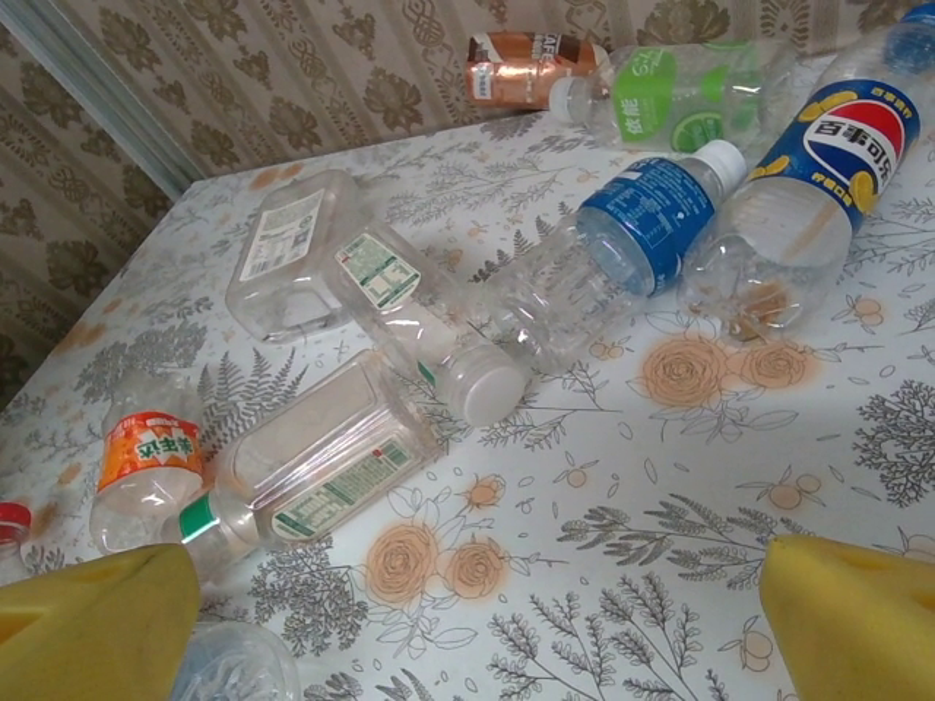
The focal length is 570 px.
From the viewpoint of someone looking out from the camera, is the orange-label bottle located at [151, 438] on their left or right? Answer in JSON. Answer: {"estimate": "left"}
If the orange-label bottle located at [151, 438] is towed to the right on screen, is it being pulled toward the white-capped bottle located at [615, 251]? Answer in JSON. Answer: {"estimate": "yes"}
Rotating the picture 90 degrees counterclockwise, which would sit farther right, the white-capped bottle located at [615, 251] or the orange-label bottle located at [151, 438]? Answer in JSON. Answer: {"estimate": "the orange-label bottle"}
